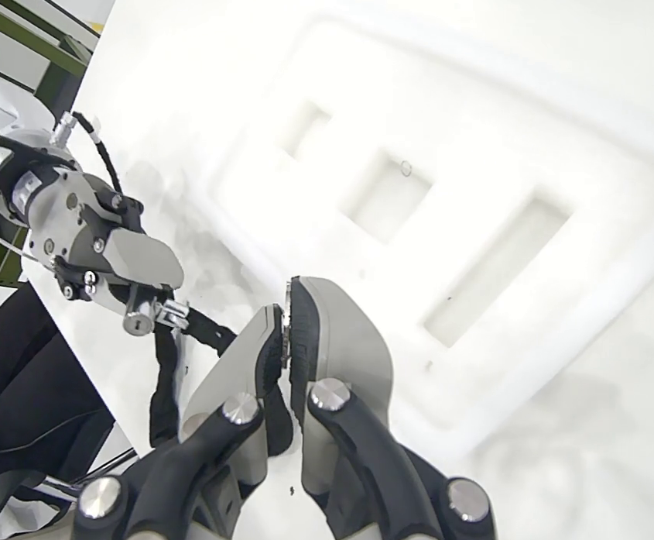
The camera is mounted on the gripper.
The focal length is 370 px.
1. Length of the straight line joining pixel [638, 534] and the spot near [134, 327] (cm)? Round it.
32
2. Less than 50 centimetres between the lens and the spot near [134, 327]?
yep
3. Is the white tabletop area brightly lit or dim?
Brightly lit
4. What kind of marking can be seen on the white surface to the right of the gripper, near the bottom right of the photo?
There are faint, blurry grey smudges on the white surface.
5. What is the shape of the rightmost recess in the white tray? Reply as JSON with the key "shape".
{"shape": "elongated rectangle"}
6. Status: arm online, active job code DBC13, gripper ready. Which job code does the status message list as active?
DBC13
